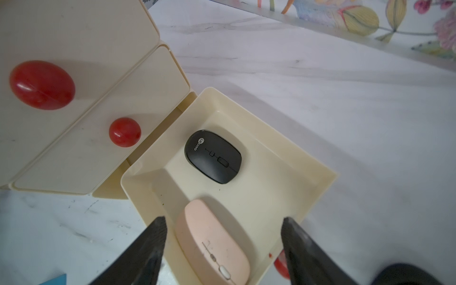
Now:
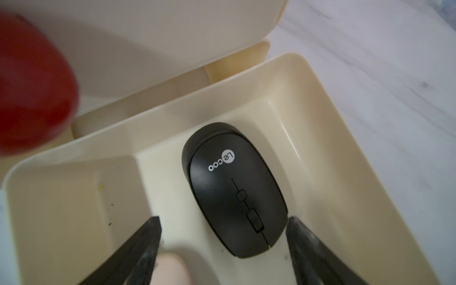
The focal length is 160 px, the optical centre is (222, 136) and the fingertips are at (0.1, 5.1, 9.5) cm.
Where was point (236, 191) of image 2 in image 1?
[209, 152]
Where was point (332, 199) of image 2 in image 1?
[263, 140]
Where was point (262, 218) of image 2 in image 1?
[226, 159]
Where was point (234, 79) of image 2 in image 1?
[189, 108]
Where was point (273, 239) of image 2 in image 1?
[237, 168]
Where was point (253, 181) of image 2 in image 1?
[216, 146]
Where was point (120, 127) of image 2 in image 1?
[153, 147]
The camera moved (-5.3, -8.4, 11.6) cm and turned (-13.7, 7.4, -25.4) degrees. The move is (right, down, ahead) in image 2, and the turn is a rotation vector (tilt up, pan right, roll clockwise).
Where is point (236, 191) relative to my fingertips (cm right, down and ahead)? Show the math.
Match in image 1: (209, 152)
Lens distortion: small
With the camera's turn undone = (209, 152) rotated by (13.7, -7.4, 25.4) degrees = (191, 103)
Parallax in y = 103 - 191 = -88 px
Pixels from centre = 103 - 136 = -33 px
Depth = (focal length * move down - pixels from centre * move ahead) / parallax = (160 * (-8.4) - (-33) * 11.6) / (-88) = (-1344 - (-382.8)) / (-88) = -961.2 / (-88) = 10.9 cm
Right of the camera ~ 0.9 cm
Down from the camera ~ 3.5 cm
Offset = (right, down, depth) - fingertips = (0.9, 3.5, 10.9) - (0.1, 5.1, 9.5) = (0.8, -1.6, 1.4) cm
Would closing now pinch that exact spot? no
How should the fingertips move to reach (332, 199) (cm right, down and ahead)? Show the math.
Match in image 1: (263, 140)
Lens distortion: small
With the camera's turn undone = (263, 140) rotated by (13.7, -7.4, 25.4) degrees = (245, 116)
Parallax in x = 245 - 332 = -87 px
Pixels from centre = 245 - 222 = 23 px
Depth = (focal length * move right - pixels from centre * move ahead) / parallax = (160 * (-5.3) - 23 * 11.6) / (-87) = (-848 - 266.8) / (-87) = -1114.8 / (-87) = 12.8 cm
Right of the camera ~ 8.8 cm
Down from the camera ~ 4.7 cm
Offset = (right, down, depth) - fingertips = (8.8, 4.7, 12.8) - (0.1, 5.1, 9.5) = (8.7, -0.4, 3.3) cm
Would closing now pinch that exact spot? no
